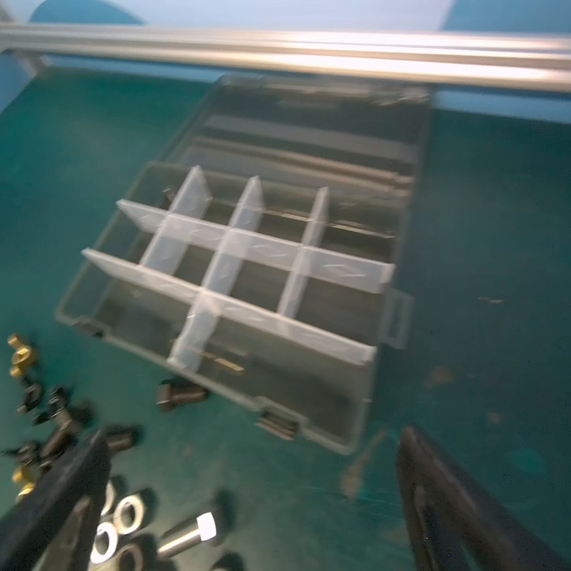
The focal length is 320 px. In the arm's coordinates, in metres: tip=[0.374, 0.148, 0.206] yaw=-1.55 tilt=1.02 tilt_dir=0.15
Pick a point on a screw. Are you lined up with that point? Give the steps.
Screw: at (173, 395)
Going straight down, the gripper lands at: (297, 477)
Gap right in the picture ≈ -0.106 m
Gap up in the picture ≈ 0.059 m
Picture right, in the arm's axes = (cos(yaw), sin(yaw)) = (cos(-1.55), sin(-1.55)) = (0.021, -1.000)
Picture up, in the arm's axes = (-sin(yaw), cos(yaw)) = (1.000, 0.021)
Move = gap right · picture right + gap up · picture up = -0.106 · (0.021, -1.000) + 0.059 · (1.000, 0.021) = (0.057, 0.107) m
New position = tip + move = (0.374, 0.148) + (0.057, 0.107) = (0.431, 0.255) m
Distance to move = √(0.057² + 0.107²) = 0.121 m
Lined up (within 0.02 m)? 0.121 ≥ 0.02, so no
